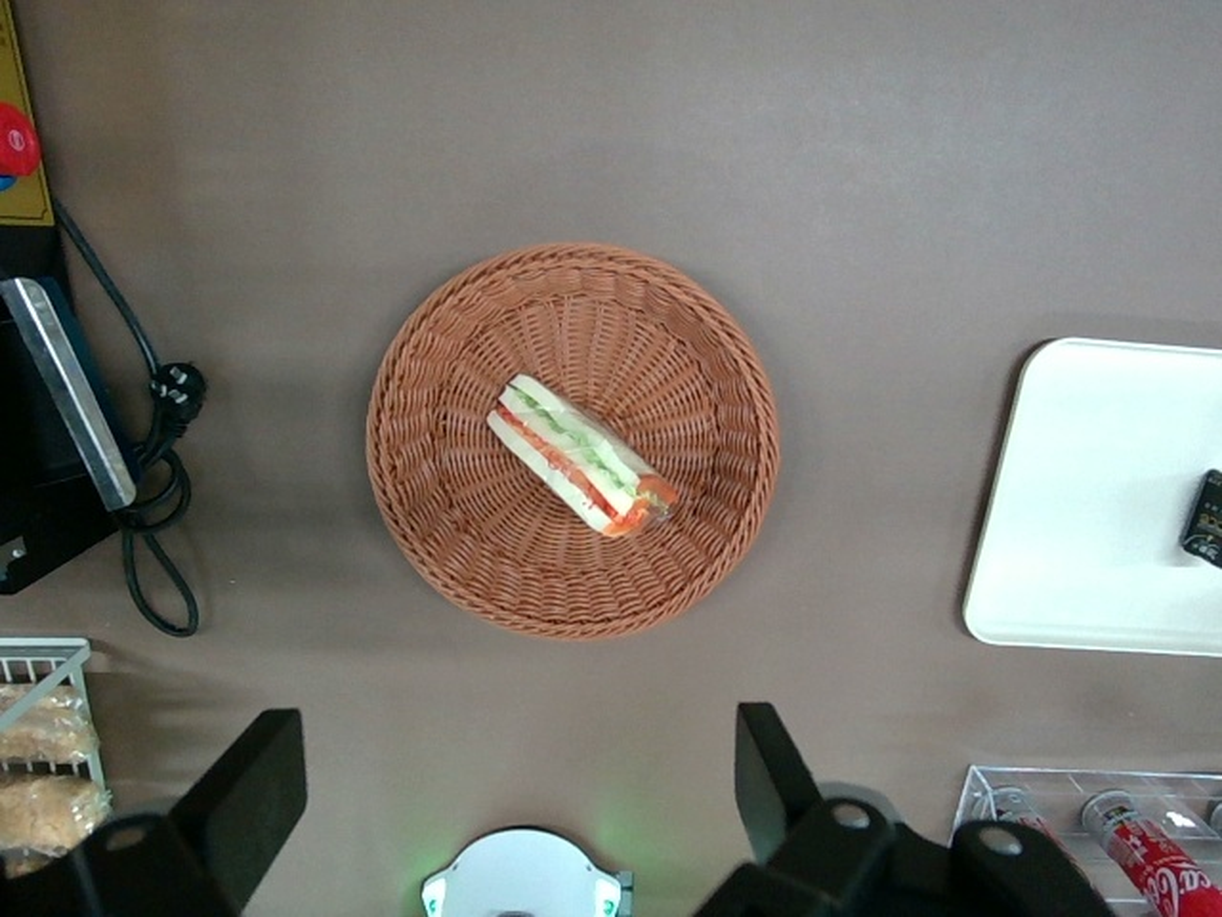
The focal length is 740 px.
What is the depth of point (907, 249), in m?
0.55
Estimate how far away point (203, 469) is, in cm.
58.2
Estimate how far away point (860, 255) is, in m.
0.55
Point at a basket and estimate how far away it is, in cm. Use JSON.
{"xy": [442, 518], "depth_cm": 57.1}
